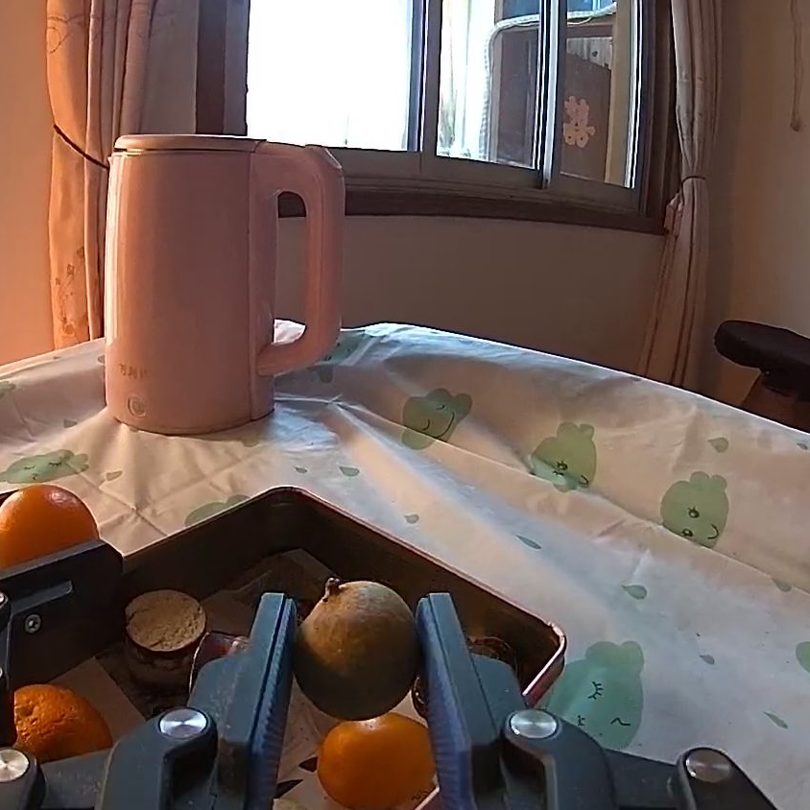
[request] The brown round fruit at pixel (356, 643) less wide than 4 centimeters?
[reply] yes
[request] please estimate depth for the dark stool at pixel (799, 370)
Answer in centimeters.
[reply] About 144.8 centimeters.
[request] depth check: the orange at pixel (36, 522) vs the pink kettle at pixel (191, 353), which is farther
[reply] The pink kettle lies farther out.
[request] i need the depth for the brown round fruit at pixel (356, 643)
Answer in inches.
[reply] 4.1 inches from the camera.
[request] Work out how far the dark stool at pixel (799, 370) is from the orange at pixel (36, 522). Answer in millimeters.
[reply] 2010 millimeters
